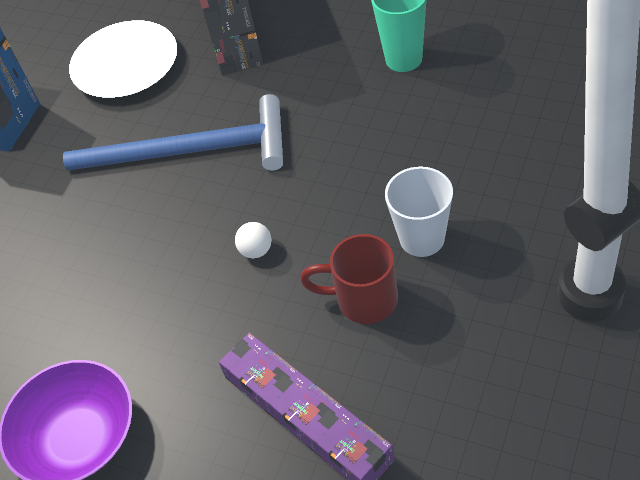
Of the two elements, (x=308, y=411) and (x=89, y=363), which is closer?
(x=308, y=411)

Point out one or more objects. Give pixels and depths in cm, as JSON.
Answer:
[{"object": "mug", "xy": [359, 268], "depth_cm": 107.1}, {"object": "cup", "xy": [401, 32], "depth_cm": 120.4}]

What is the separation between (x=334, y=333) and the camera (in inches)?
41.08

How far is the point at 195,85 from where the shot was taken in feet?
4.292

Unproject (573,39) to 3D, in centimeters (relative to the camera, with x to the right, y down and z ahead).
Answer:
(34.1, -27.0, 126.4)

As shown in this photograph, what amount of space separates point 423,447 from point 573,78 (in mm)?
548

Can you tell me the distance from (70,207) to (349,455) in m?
0.518

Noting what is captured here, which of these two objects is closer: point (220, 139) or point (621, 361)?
point (621, 361)

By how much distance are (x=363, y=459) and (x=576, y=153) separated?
0.480 m

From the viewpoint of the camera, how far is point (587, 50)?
76.2cm

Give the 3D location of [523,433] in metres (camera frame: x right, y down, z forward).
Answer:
(0.205, 0.195, 0.946)

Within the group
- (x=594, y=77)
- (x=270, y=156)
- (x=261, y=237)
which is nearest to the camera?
(x=594, y=77)

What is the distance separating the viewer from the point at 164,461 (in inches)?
38.56

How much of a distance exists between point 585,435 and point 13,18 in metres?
1.046

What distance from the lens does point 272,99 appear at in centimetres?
123.7

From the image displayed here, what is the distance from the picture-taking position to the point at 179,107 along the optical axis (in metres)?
1.287

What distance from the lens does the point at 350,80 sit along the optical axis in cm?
127.4

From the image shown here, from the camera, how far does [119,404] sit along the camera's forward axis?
3.301ft
